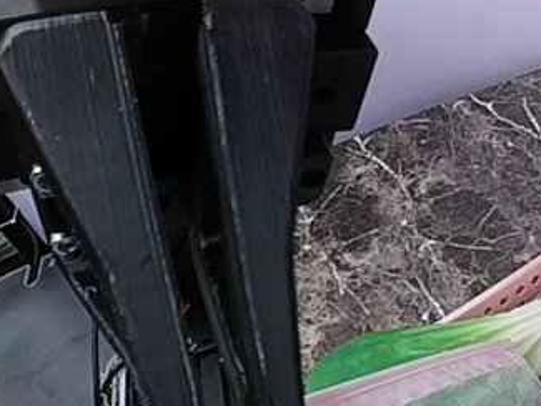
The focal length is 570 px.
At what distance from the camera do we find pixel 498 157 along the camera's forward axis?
59.3 centimetres

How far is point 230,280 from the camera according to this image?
0.271 ft

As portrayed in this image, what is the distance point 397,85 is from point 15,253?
0.620m

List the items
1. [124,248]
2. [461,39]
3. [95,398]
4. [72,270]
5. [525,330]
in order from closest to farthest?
[124,248] < [72,270] < [525,330] < [95,398] < [461,39]

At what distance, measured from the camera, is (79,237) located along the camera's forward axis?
0.268ft

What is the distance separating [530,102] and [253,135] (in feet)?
2.164

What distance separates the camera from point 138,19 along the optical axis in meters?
0.093

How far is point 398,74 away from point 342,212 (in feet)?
0.756

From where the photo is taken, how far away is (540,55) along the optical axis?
73.8 cm

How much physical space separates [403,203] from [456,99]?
20.6 centimetres

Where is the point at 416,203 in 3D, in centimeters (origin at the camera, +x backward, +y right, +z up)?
(-58.6, 15.3, 0.1)

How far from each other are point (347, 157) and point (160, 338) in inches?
24.99

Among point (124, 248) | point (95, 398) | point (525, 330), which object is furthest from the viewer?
point (95, 398)

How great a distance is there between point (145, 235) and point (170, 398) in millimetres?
23

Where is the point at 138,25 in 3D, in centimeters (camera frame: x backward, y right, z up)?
(-9.4, -2.2, 3.1)

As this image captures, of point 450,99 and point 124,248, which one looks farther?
point 450,99

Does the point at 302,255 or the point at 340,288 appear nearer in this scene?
the point at 340,288

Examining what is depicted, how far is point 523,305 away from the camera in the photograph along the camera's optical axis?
13.57 inches

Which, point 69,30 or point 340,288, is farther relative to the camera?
point 340,288

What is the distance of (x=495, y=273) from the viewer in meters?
0.479

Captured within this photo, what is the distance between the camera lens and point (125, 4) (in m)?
0.090

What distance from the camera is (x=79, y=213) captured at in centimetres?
7.9

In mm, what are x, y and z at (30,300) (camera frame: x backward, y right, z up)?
(-726, -329, -127)
